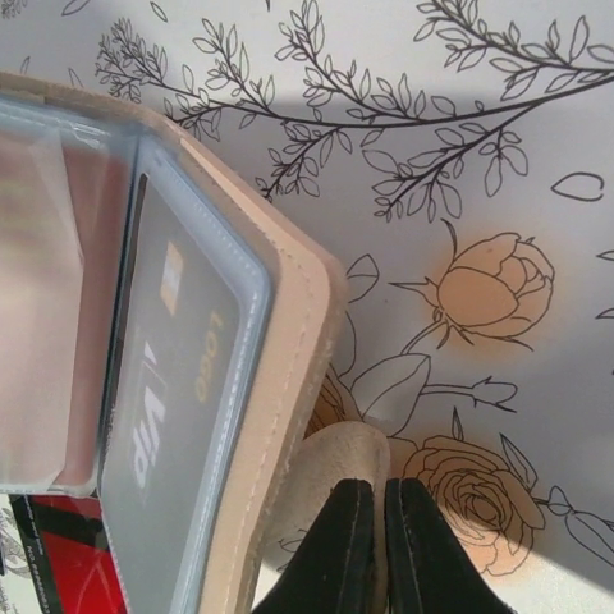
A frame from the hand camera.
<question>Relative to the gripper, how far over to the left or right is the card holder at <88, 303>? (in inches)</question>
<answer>2.5 inches to the left</answer>
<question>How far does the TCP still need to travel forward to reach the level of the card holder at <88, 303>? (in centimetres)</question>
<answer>3.4 centimetres</answer>
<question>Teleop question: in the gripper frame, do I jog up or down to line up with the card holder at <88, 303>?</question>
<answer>up</answer>
